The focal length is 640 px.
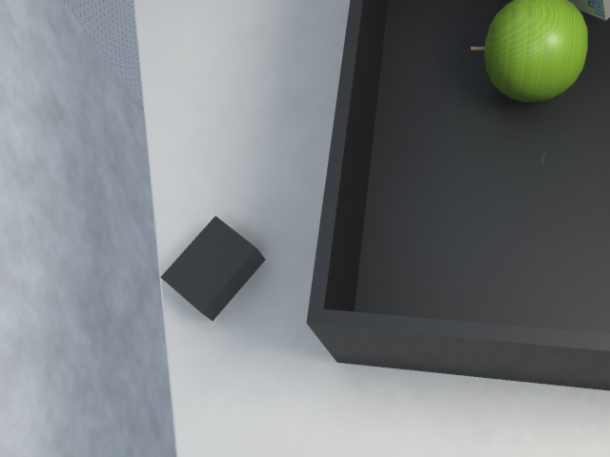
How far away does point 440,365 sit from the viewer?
0.403 meters

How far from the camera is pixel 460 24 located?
0.529 m

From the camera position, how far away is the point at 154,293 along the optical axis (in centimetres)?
109.7

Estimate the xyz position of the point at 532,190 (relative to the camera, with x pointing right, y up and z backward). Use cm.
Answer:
(16.5, 2.7, -46.5)

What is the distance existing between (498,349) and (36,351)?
539 mm

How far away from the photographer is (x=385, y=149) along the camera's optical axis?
49.9cm

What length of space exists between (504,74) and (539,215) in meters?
0.103

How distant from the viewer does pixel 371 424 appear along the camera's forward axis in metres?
0.429

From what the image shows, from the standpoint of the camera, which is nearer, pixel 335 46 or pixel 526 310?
pixel 526 310

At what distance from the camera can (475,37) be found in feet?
1.711

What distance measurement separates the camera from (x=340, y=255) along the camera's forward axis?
0.384 meters

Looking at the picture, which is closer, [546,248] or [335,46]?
[546,248]

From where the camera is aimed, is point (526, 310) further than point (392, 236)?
No

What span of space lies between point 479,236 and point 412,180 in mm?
66

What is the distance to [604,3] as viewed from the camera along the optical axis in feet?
1.380

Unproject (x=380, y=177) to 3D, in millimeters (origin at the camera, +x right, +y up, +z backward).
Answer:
(58, 39, -491)

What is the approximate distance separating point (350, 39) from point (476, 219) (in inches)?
6.32

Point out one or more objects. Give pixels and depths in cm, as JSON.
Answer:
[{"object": "block", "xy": [213, 268], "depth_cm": 46.4}]
